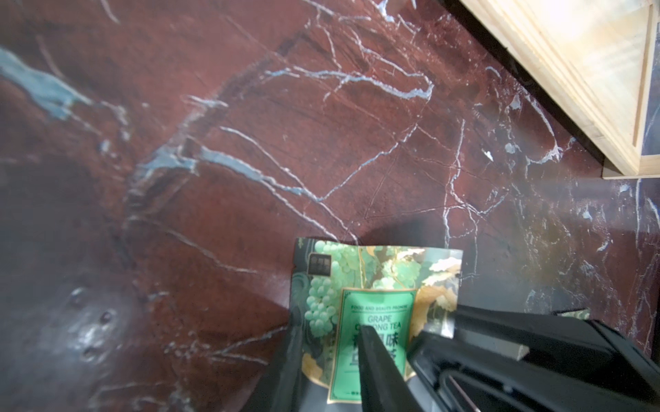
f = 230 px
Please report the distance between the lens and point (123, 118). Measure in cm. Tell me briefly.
Point (123, 118) has a depth from the camera of 7.1 cm.

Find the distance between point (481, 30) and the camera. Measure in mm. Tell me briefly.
Point (481, 30) sits 146 mm from the camera.

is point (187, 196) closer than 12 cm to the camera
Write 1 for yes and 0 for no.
1

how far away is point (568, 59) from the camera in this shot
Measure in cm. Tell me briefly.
From the lens, point (568, 59) is about 15.3 cm away.

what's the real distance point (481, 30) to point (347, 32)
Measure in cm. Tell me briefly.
The distance from point (481, 30) to point (347, 32) is 10.3 cm.

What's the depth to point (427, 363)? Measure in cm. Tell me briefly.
Measured from the camera, point (427, 363) is 9.8 cm away.

